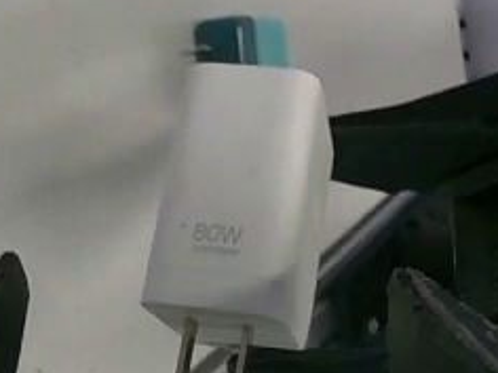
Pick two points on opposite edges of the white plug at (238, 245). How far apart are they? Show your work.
Actual span ≈ 6.2 cm
Edge pixels: (219, 344), (274, 69)
Span in pixels = √((274 - 219)² + (344 - 69)²) = 280 px
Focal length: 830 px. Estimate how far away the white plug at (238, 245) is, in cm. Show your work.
Distance = focal length × actual span / span in pixels = 830 × 6.2 / 280 = 18.4 cm
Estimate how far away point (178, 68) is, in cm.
38.5
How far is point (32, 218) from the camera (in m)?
0.312
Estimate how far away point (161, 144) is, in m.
0.376
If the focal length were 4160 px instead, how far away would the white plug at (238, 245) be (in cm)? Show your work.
Distance = focal length × actual span / span in pixels = 4160 × 6.2 / 280 = 92.1 cm
